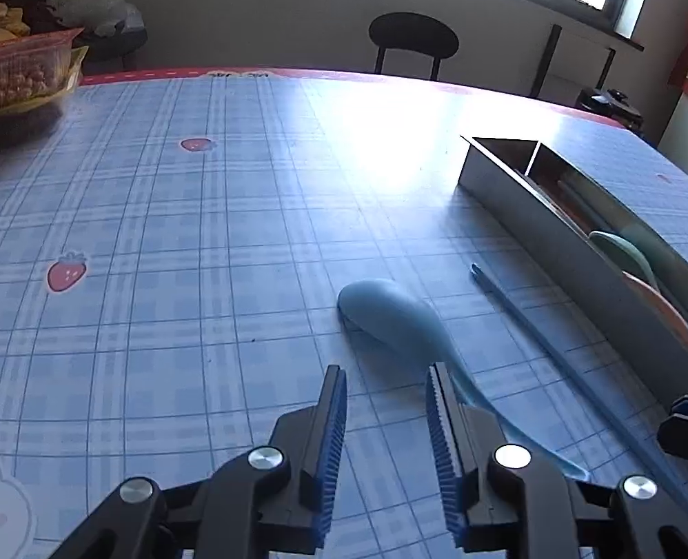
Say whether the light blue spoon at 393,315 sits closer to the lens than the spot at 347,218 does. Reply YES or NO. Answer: YES.
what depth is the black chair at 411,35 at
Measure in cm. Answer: 99.7 cm.
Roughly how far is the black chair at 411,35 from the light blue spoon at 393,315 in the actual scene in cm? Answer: 106.1 cm.
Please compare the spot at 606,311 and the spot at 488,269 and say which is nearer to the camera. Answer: The spot at 606,311.
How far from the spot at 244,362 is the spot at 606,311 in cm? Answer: 20.1 cm.
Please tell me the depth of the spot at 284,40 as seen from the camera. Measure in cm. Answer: 107.4 cm.
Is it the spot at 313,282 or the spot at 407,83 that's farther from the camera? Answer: The spot at 407,83.
